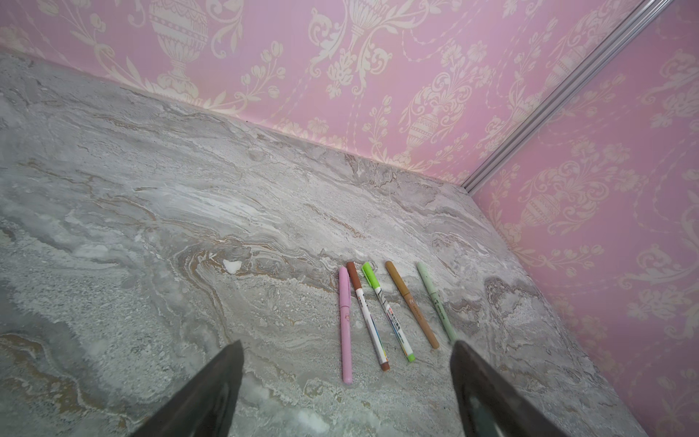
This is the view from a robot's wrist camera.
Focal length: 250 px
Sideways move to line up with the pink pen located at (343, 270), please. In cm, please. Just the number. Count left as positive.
0.5
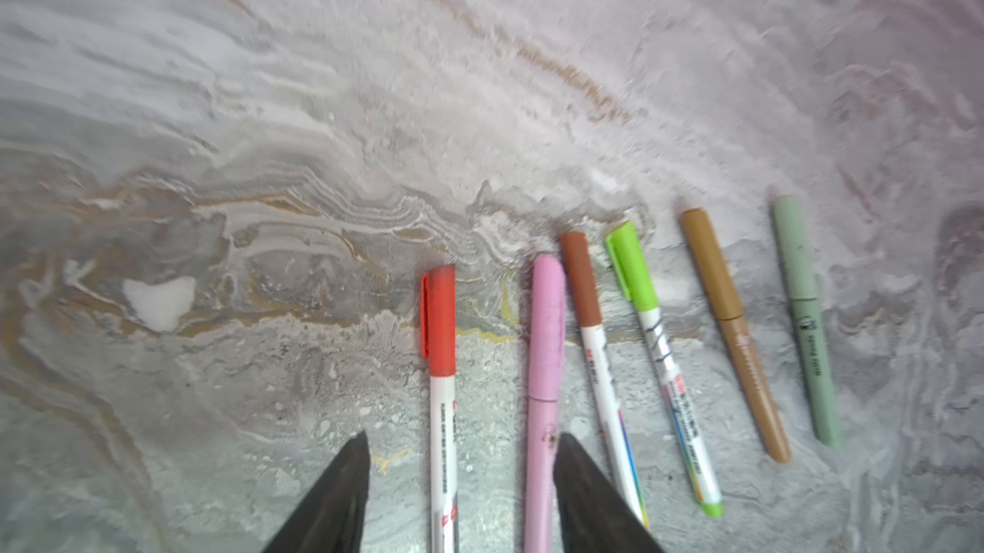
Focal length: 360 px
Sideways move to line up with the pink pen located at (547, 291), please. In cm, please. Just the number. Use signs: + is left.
-3.8
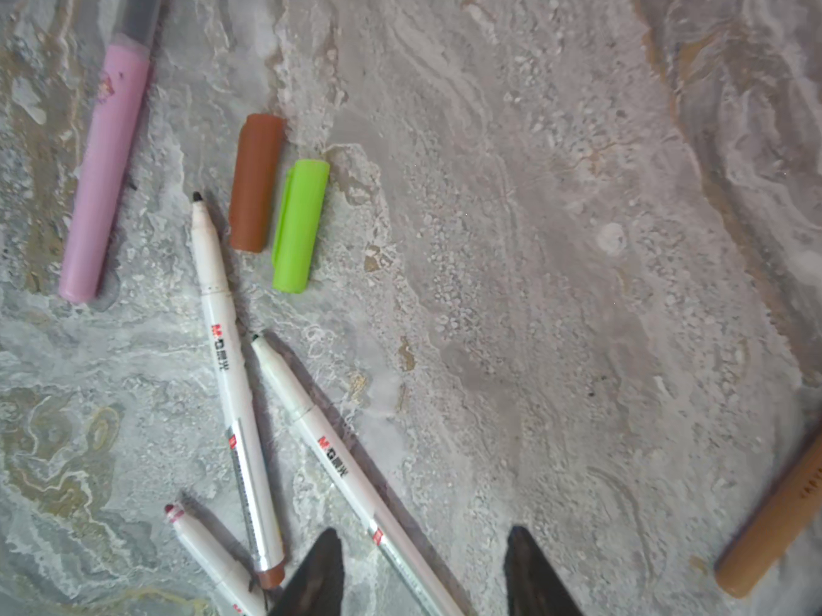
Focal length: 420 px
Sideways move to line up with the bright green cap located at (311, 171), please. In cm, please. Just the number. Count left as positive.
3.6
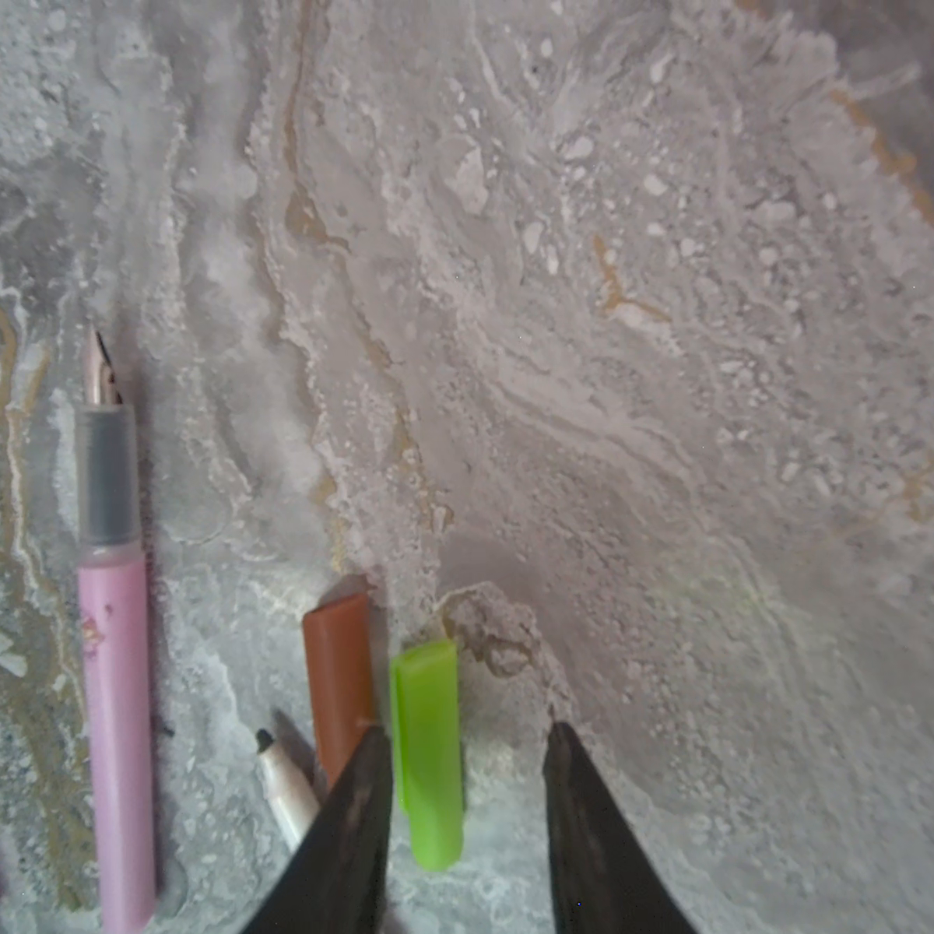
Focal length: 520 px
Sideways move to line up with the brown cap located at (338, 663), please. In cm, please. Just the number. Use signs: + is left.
2.5
